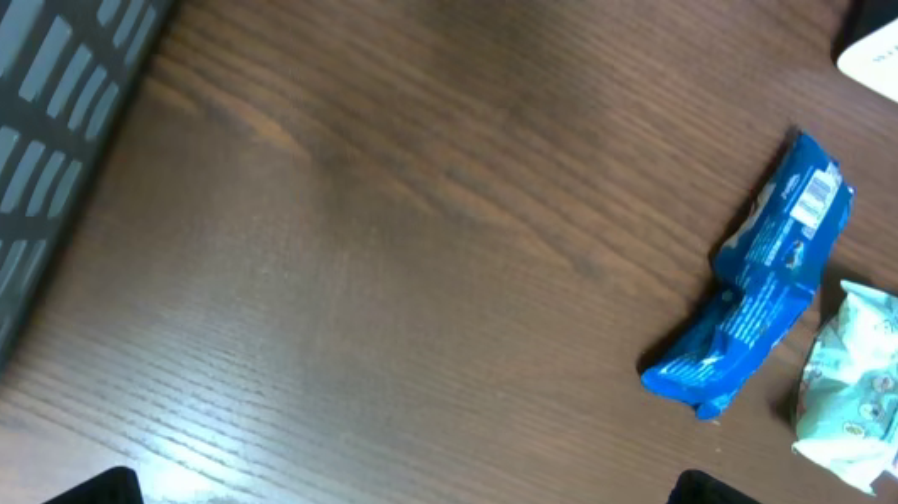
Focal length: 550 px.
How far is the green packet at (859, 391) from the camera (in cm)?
33.5
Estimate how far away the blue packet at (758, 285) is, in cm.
31.9
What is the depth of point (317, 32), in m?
0.28
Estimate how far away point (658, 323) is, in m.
0.33
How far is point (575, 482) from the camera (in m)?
0.33
